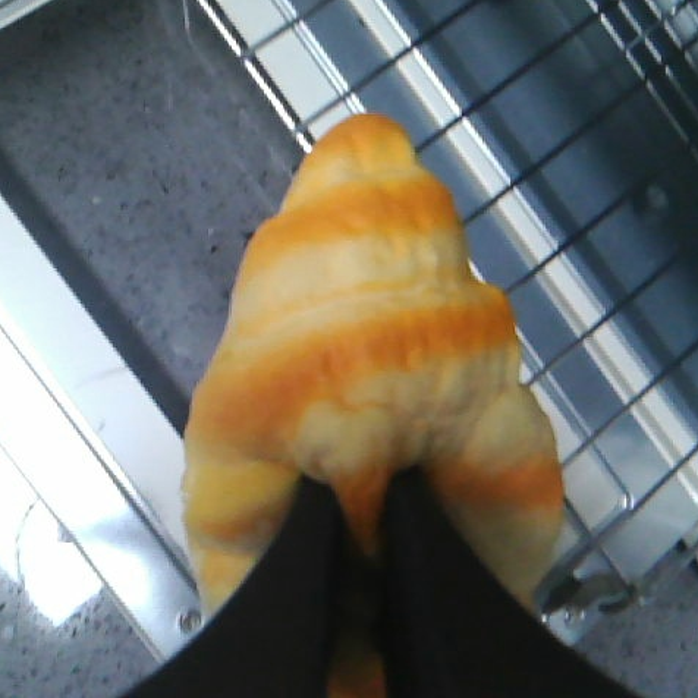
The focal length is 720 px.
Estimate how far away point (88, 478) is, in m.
0.212
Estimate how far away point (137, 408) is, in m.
0.217
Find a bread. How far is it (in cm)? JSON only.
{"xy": [365, 364], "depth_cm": 11.8}
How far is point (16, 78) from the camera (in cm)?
23.9
